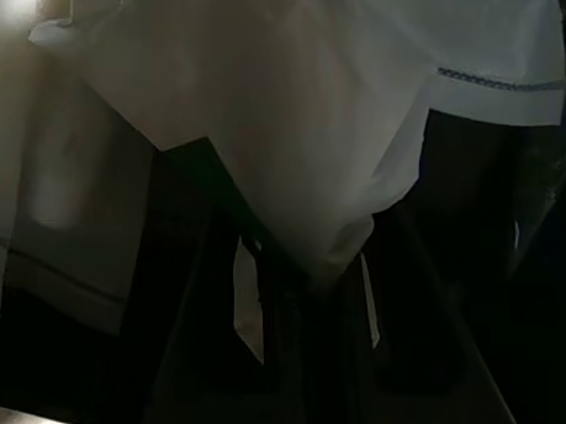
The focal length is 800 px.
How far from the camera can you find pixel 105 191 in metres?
0.14

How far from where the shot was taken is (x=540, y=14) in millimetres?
126

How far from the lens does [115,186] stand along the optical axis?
144 millimetres

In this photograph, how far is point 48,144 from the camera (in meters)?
0.14

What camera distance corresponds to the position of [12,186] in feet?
0.46

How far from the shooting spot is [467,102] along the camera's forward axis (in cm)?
13.1

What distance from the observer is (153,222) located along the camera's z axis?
5.91 inches

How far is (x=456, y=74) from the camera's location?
12.8 centimetres

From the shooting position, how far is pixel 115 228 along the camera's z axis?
0.487ft
